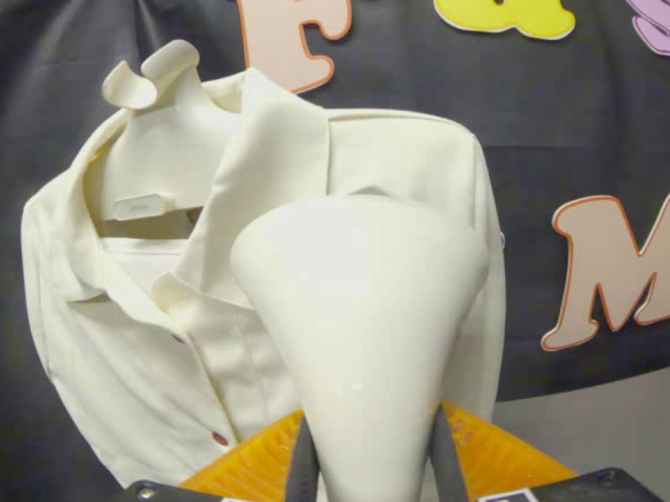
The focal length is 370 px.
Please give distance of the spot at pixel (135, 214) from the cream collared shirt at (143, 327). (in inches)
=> roughly 3.5 inches
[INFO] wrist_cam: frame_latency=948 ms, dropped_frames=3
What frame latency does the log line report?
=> The log line reports a frame latency of 948 ms.
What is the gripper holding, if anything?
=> It is holding a smooth white object that flares out wide at the top.
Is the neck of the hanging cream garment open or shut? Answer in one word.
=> Open
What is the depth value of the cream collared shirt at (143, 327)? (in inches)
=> roughly 9.0 inches
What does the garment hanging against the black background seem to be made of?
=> It seems to be made of woven cloth.
